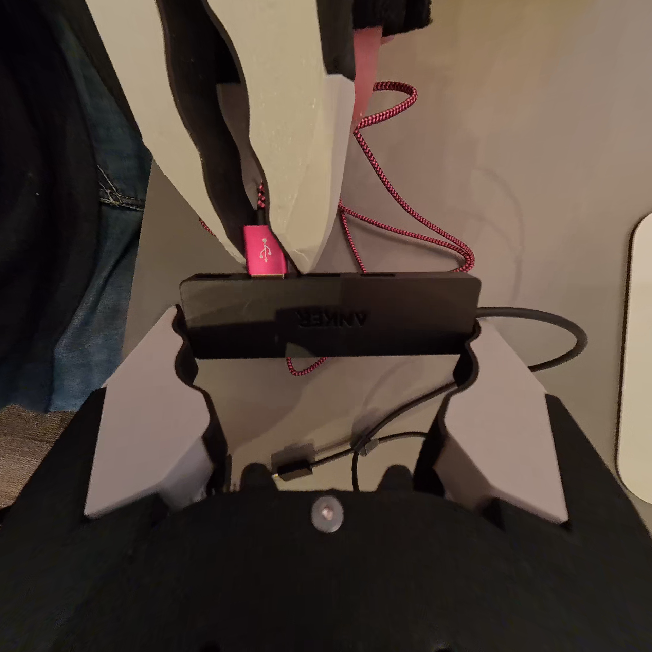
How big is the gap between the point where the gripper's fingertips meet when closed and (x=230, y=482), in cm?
18.7

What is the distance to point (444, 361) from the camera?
0.736 ft

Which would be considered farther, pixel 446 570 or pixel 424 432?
pixel 424 432

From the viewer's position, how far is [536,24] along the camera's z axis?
22.7 centimetres

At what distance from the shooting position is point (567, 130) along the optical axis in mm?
222

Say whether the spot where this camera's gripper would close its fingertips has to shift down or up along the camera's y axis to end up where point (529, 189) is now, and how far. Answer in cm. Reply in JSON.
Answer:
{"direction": "up", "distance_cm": 9.6}

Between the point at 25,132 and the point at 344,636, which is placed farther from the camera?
the point at 25,132

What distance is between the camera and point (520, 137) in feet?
0.739

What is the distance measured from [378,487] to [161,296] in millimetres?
251

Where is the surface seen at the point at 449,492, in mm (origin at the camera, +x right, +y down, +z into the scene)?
(31, 42, 70)

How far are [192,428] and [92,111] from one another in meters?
0.340

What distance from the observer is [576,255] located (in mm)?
219

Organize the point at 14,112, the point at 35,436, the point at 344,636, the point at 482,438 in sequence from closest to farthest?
the point at 344,636, the point at 482,438, the point at 14,112, the point at 35,436

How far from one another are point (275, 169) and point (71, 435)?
0.086 metres

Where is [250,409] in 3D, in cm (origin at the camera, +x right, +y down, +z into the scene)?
(-6.4, 7.1, 23.4)

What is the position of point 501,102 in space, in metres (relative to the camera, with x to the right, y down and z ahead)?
(0.146, -0.186, 0.227)

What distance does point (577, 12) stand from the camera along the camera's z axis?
225mm

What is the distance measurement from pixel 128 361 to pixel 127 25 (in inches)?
3.64

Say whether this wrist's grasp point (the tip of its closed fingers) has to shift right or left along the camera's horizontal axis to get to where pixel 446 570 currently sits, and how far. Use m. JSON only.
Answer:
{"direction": "right", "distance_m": 0.019}

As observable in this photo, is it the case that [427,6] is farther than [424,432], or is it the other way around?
[424,432]

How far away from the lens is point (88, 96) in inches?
9.84

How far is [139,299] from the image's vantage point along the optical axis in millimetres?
244

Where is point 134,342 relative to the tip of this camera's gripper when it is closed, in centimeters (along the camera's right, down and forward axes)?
(-17.1, 3.0, 9.1)

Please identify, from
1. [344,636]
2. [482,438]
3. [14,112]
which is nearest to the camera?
[344,636]

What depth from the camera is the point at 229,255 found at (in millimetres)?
241

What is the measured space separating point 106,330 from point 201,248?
0.135 metres

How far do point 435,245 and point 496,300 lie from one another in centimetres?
6.6
